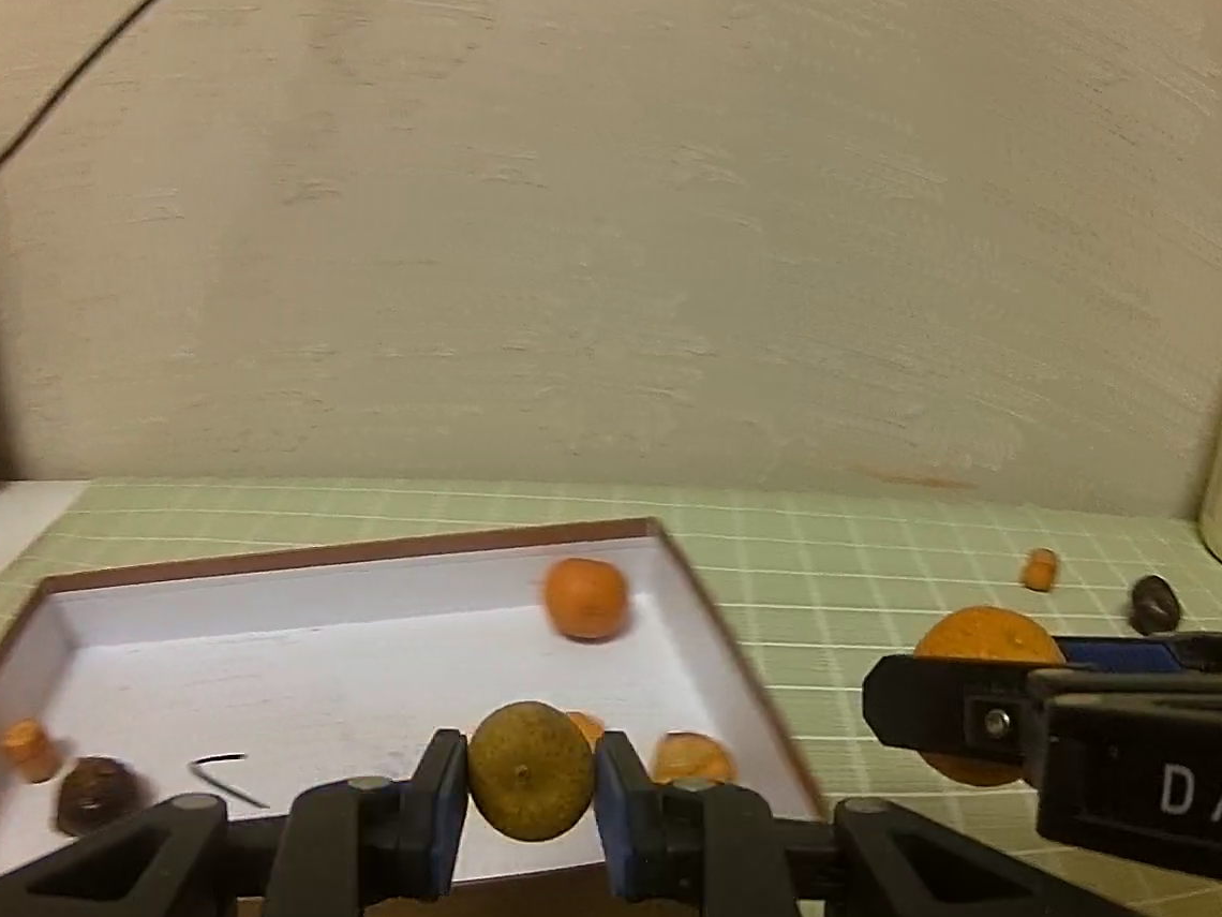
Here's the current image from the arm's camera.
Question: Test: the small orange fruit seen at (x=585, y=594) width greater than 0.077m?
[a] No
[b] Yes
Answer: [a] No

Question: What distance separates the small orange fruit seen at (x=585, y=594) from the camera?
[a] 0.135m
[b] 0.372m
[c] 0.081m
[d] 0.224m
Answer: [b] 0.372m

Question: Measure the small orange fruit seen at (x=585, y=594) to the box seen at (x=312, y=663), straight line.
[a] 0.251m
[b] 0.136m
Answer: [b] 0.136m

Question: How far into the scene is the box seen at (x=312, y=663), counting from the camera?
[a] 0.172m
[b] 0.375m
[c] 0.254m
Answer: [b] 0.375m

